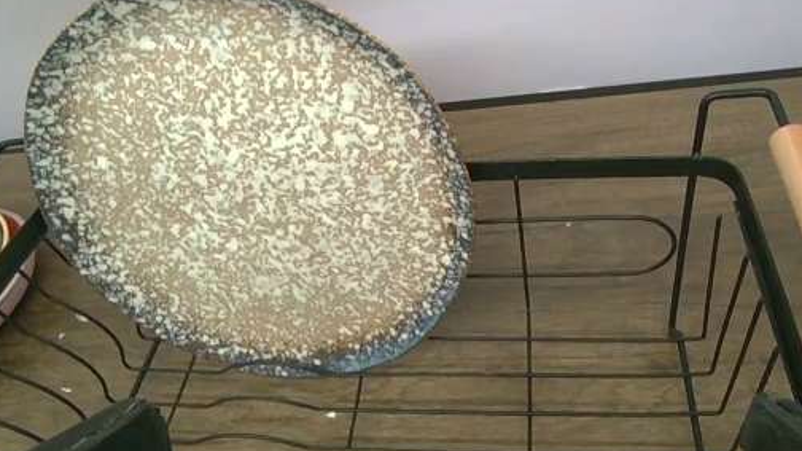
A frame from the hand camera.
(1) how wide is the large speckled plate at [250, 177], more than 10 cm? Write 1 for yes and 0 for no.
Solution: 1
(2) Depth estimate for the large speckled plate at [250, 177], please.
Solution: I'd estimate 371 mm.
